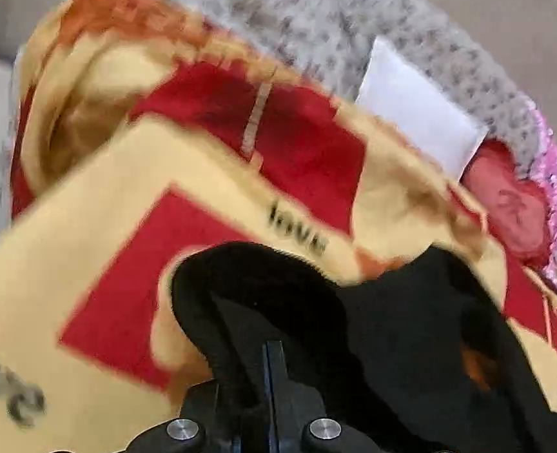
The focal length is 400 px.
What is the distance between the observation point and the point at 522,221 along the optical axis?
1012 millimetres

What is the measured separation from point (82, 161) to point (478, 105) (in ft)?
3.524

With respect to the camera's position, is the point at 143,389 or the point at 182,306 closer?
the point at 182,306

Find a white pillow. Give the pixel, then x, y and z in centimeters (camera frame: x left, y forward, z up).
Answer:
(420, 113), at (-35.7, 92.4, 28.6)

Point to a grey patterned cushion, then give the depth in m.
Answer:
[382, 24], 0.946 m

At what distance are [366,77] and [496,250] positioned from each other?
23.35 inches

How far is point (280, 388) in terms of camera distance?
0.303 feet

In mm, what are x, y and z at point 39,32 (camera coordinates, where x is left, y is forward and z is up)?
(273, 364, 236)

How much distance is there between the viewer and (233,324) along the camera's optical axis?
128mm

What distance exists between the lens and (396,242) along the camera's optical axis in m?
0.412

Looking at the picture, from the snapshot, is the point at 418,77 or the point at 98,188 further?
the point at 418,77

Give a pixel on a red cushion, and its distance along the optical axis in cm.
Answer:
[504, 204], 101.4 cm

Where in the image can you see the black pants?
[420, 340]

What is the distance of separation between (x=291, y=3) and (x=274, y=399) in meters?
1.008

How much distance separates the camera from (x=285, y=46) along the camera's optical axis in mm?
919

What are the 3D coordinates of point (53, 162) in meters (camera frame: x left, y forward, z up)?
(0.263, 0.412, 0.081)

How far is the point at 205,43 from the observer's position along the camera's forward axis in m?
0.549

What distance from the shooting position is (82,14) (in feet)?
1.305

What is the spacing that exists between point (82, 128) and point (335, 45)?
2.425 ft

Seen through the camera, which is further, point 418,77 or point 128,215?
point 418,77

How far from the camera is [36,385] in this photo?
129 mm
